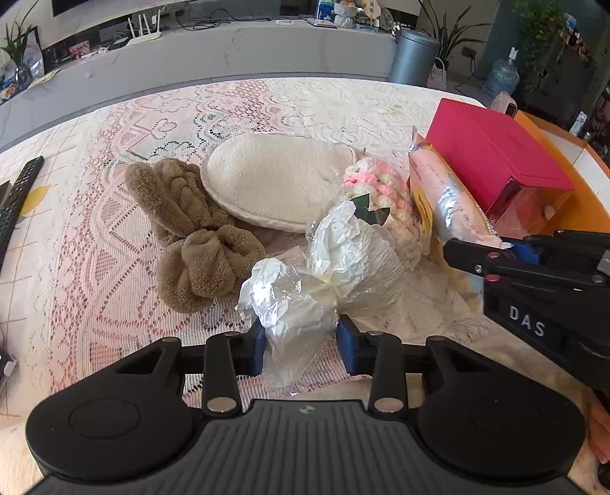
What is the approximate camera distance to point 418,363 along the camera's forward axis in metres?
0.088

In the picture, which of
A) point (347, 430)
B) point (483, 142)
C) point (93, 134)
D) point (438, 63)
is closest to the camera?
point (347, 430)

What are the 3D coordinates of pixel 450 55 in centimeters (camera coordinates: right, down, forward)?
(113.6, -160.4, 164.2)

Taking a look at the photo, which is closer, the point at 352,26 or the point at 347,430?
the point at 347,430

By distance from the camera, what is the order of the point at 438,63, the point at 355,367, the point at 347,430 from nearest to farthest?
1. the point at 347,430
2. the point at 355,367
3. the point at 438,63

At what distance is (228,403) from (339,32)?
1759mm

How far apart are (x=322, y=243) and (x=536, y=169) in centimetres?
19.1

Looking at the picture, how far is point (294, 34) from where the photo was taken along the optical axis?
1.206 meters

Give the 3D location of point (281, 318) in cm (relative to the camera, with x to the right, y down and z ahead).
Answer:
(-1.2, 2.8, 12.5)

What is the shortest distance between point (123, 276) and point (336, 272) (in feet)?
0.595

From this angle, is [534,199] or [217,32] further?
[217,32]

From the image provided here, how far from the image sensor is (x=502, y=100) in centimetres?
132.9

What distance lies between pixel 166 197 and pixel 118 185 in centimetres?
16.4

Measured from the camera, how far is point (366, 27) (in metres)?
1.300

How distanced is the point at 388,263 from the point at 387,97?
0.427m

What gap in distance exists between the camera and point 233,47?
117.9cm

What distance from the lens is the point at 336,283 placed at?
144 mm

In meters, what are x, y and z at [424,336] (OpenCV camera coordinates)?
(0.093, 0.064, 0.208)

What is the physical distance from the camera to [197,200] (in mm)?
186

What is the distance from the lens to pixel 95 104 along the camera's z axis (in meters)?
1.124

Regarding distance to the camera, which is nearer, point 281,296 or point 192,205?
point 281,296

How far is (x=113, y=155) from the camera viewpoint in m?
0.292

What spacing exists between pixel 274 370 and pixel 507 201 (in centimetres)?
19.7
